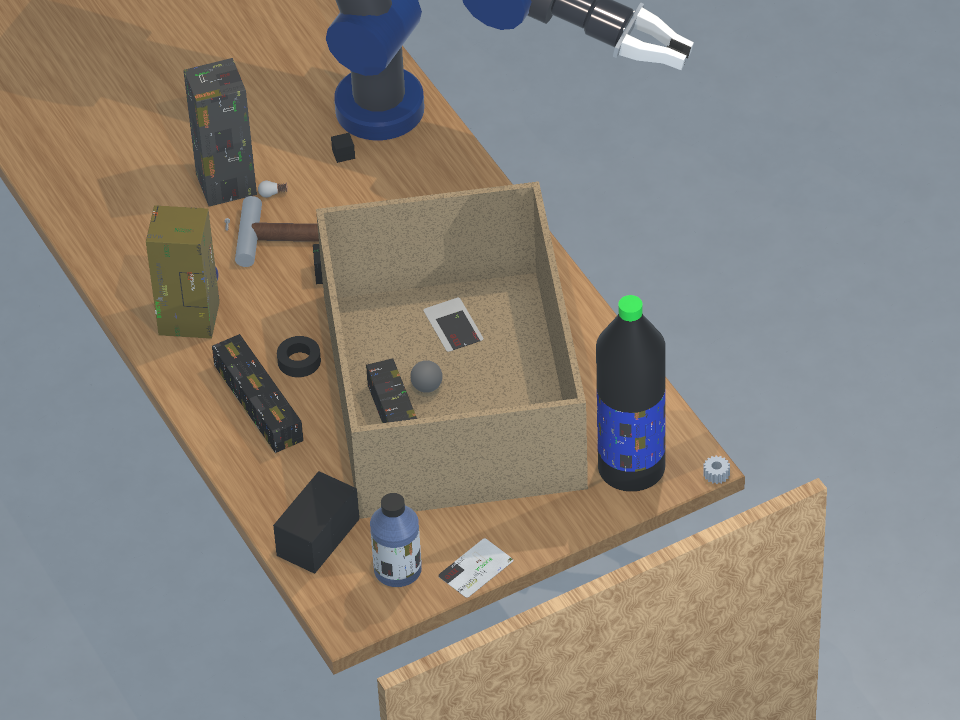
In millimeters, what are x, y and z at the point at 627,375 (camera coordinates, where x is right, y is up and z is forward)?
(185, -19, 4995)

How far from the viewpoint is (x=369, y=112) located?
5.600m

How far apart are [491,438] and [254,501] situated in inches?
13.24

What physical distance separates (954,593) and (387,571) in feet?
3.844

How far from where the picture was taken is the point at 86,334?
20.634 feet

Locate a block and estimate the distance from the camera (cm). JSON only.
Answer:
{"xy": [343, 147], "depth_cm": 556.7}

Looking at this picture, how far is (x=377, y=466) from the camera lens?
5.076 metres

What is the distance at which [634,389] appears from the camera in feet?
16.451

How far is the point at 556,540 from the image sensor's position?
5111mm

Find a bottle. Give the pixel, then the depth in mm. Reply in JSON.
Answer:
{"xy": [631, 399], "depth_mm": 5028}

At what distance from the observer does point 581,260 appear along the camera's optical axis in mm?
6361

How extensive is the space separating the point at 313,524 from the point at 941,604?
1214 mm

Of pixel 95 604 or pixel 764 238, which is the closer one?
pixel 95 604

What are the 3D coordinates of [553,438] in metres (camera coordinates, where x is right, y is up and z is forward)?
(0.094, -0.100, 5.084)

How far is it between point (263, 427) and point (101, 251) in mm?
423

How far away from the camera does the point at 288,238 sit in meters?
5.469

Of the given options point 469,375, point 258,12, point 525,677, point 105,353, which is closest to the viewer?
point 525,677

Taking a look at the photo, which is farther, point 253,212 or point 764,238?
point 764,238

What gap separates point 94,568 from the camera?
5.968 metres
